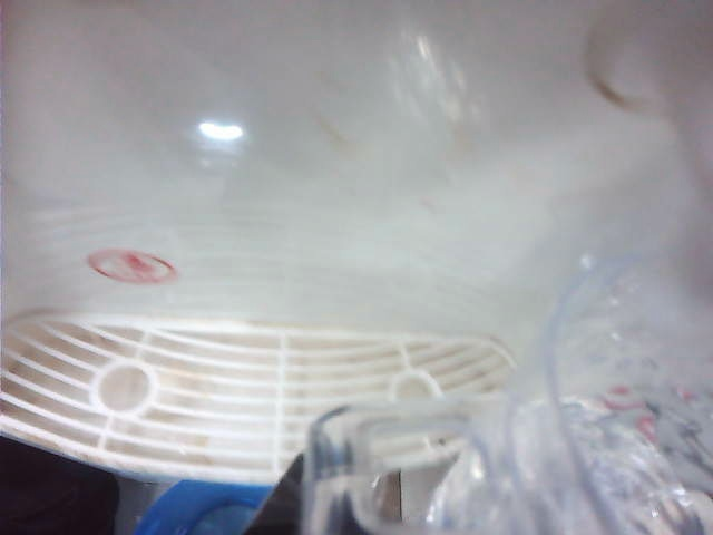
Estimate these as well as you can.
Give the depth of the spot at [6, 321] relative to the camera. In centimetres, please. 19.4 centimetres
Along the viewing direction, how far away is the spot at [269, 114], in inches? 4.0 inches
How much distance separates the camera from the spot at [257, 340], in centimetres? 21.8 centimetres
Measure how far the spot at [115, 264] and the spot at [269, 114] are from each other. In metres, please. 0.094 metres
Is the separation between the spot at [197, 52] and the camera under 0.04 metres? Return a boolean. false
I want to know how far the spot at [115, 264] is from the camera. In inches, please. 6.5 inches
